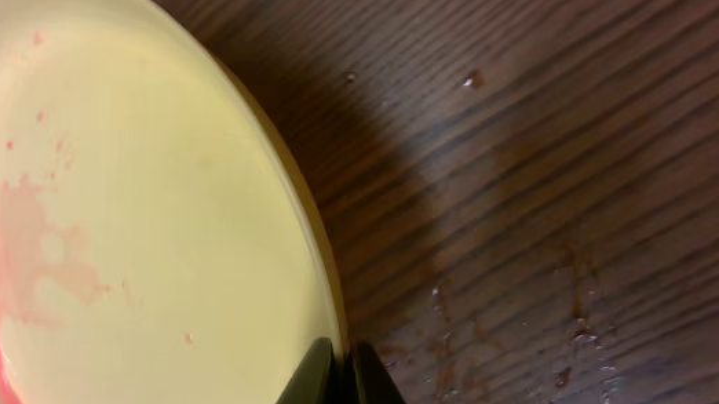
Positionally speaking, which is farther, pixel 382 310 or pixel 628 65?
pixel 382 310

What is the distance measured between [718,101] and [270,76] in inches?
6.31

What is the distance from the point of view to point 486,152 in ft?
0.557

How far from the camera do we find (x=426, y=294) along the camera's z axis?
0.601 feet

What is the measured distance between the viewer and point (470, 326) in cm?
18.1

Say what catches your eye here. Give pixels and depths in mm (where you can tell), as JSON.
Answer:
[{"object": "yellow-green plate", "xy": [110, 229]}, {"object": "table", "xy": [565, 160], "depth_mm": 165}]

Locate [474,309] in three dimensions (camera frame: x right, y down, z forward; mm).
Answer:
(45, 43, 180)

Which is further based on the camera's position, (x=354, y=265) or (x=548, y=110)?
(x=354, y=265)

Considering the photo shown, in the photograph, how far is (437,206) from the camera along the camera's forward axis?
17.7 cm

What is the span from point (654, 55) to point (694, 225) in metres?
0.060

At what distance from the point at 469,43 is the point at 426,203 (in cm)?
6.2

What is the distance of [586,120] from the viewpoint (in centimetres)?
16.1

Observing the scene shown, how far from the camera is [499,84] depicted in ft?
0.543

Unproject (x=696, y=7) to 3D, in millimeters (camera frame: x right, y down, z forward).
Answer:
(110, -64, 149)

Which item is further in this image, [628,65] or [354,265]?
[354,265]

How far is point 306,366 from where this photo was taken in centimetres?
7.9

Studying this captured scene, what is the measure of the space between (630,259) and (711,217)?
0.095 feet

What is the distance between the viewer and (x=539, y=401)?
179 millimetres
